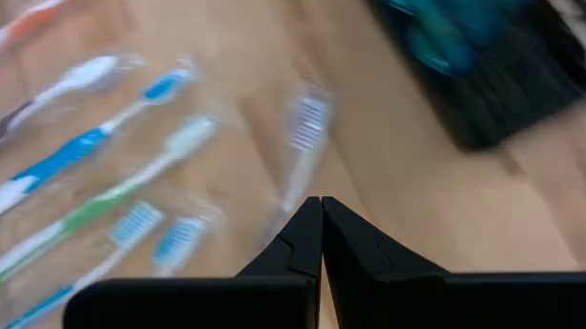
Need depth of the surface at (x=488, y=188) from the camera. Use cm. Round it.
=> 17
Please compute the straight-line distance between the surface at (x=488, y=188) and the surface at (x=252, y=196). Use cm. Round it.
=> 13
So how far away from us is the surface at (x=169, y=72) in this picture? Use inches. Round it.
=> 8
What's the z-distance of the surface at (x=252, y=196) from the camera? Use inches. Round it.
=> 7
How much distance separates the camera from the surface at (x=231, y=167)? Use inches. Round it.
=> 7
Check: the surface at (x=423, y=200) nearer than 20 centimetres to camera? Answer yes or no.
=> yes
